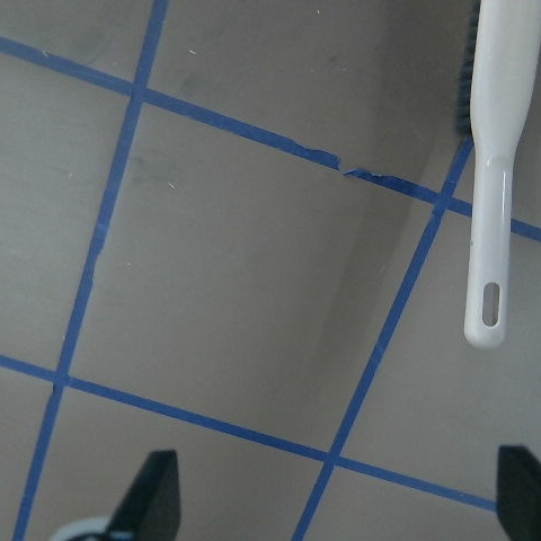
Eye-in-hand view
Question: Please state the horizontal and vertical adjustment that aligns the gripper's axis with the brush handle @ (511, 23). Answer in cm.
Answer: right 11.5 cm, then up 19.0 cm

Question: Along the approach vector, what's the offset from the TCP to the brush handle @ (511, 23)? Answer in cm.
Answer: 17.3 cm

